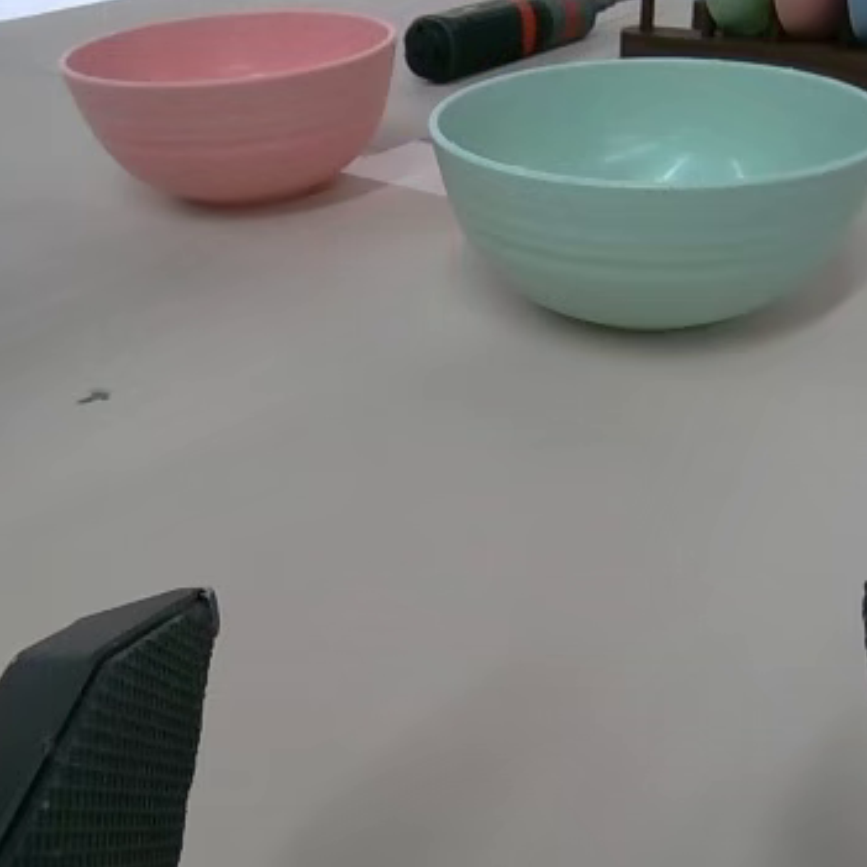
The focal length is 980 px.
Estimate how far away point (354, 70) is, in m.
0.35
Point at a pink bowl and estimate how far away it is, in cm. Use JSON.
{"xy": [233, 104], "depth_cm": 33.3}
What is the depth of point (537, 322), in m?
0.30
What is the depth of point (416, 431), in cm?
25.4
